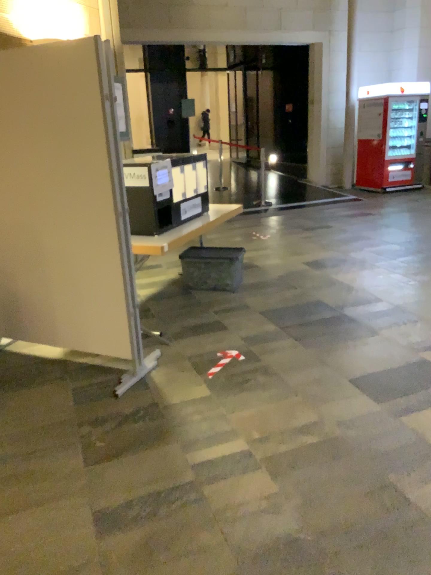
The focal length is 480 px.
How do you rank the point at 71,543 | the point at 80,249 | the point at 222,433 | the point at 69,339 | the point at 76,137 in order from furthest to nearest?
the point at 69,339 → the point at 80,249 → the point at 76,137 → the point at 222,433 → the point at 71,543

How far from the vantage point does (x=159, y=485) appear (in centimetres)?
210

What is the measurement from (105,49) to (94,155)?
21.3 inches

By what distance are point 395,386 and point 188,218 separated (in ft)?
6.76

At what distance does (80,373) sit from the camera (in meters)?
3.11

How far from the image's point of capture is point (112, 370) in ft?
10.3

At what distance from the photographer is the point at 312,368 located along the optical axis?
3.01m

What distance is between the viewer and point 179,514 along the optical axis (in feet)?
6.34

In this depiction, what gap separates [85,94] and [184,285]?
236 centimetres

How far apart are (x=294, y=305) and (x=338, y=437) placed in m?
1.78

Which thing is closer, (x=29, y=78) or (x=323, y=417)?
(x=323, y=417)

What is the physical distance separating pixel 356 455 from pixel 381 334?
1405 mm

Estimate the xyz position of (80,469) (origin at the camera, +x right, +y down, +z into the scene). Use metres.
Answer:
(-0.62, 0.87, 2.22)

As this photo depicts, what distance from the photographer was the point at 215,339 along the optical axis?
3.52 meters

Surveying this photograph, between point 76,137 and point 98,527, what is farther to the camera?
point 76,137

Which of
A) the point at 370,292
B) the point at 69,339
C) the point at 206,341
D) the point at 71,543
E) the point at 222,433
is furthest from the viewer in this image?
the point at 370,292

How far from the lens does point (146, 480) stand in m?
2.13

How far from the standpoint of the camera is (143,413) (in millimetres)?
2635

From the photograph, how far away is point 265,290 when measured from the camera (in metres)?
4.44

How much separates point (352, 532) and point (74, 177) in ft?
7.30

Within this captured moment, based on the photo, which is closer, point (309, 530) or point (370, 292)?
point (309, 530)

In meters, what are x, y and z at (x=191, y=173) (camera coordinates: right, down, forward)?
(-0.20, -0.91, 4.05)

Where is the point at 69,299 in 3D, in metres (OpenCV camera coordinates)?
(-0.92, 0.11, 3.04)
